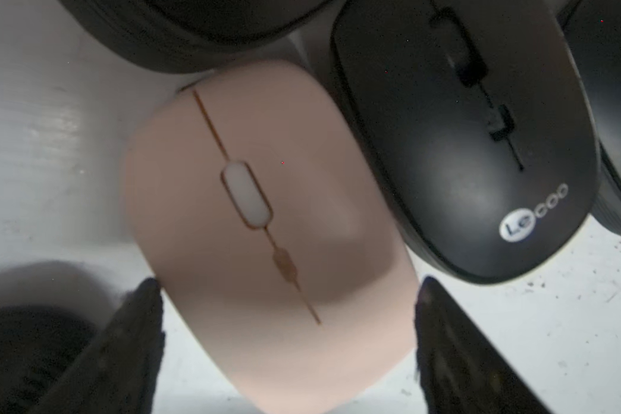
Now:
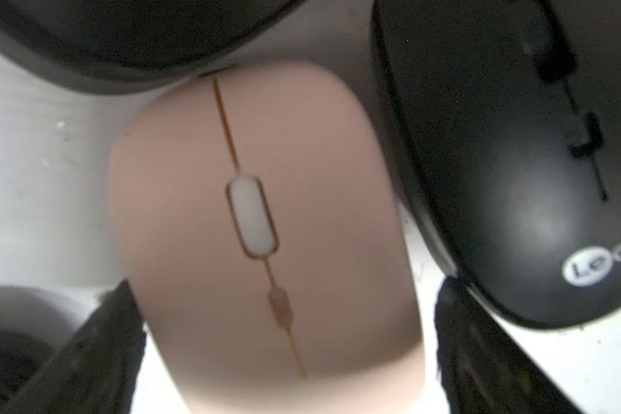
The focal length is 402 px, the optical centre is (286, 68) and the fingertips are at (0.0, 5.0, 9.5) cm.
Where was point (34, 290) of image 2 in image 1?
[79, 264]
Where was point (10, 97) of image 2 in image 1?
[76, 81]
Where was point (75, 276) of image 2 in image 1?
[117, 249]
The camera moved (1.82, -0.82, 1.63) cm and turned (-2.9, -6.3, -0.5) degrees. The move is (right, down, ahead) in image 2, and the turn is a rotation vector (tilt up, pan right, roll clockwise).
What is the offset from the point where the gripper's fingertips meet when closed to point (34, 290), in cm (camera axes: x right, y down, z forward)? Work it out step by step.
Match in image 1: (79, 264)
Lens distortion: small
With the camera's turn undone = (79, 264) rotated by (2.9, 6.3, 0.5) degrees = (134, 229)
Disparity in x = 134 − 34 = 100 px
Pixels from centre = 134 − 286 = -152 px
Depth = (focal length × move right − pixels from centre × move ahead) / disparity = (402 × 1.82 − (-152) × 1.63) / 100 = (731.64 − (-247.76)) / 100 = 979.4 / 100 = 9.8 cm
Right of the camera ≈ -6.2 cm
Down from the camera ≈ 5.1 cm
Offset = (right, down, depth) − fingertips = (-6.2, 5.1, 9.8) − (0.0, 5.0, 9.5) = (-6.2, 0.1, 0.3) cm
Between the fingers? no
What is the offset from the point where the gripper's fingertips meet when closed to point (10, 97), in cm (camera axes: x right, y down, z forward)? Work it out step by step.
Match in image 1: (76, 81)
Lens distortion: small
With the camera's turn undone = (76, 81) rotated by (2.9, 6.3, 0.5) degrees = (129, 59)
Disparity in x = 129 − 10 = 119 px
Pixels from centre = 129 − 286 = -157 px
Depth = (focal length × move right − pixels from centre × move ahead) / disparity = (402 × 1.82 − (-157) × 1.63) / 119 = (731.64 − (-255.91)) / 119 = 987.55 / 119 = 8.3 cm
Right of the camera = (x − centre x) × depth / focal length = (10 − 286) × 8.3 / 402 = -5.7 cm
Down from the camera = (y − centre y) × depth / focal length = (97 − 68) × 8.3 / 402 = 0.6 cm
Offset = (right, down, depth) − fingertips = (-5.7, 0.6, 8.3) − (0.0, 5.0, 9.5) = (-5.7, -4.4, -1.2) cm
Between the fingers? no
